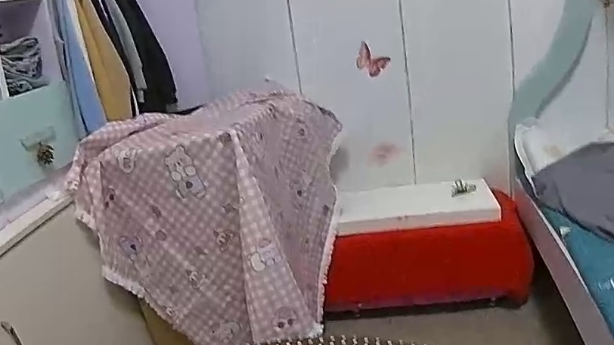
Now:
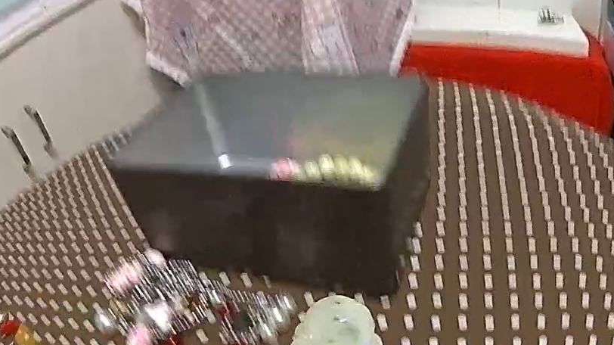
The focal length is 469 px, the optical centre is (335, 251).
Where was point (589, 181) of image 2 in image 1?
out of view
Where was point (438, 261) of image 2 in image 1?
out of view
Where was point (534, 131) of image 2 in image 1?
out of view
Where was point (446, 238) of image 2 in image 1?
out of view
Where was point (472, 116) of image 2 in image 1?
out of view
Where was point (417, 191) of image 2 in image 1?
out of view
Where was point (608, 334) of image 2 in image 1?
out of view
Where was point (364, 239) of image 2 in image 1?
out of view
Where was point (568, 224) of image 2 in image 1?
out of view
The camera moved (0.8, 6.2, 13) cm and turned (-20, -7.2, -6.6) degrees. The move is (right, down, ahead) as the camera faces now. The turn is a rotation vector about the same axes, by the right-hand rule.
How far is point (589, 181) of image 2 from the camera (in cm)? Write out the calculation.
Match in image 1: out of view, so can't triangulate
Estimated depth ≈ 25.0 cm
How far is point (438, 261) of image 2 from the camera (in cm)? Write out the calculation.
Match in image 1: out of view, so can't triangulate
Estimated depth ≈ 22.6 cm
